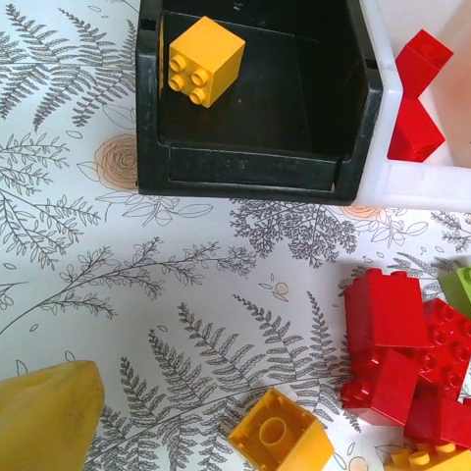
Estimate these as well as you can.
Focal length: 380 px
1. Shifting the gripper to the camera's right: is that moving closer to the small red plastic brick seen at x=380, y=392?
yes
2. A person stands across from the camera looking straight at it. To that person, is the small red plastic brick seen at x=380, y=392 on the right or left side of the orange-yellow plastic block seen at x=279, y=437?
left
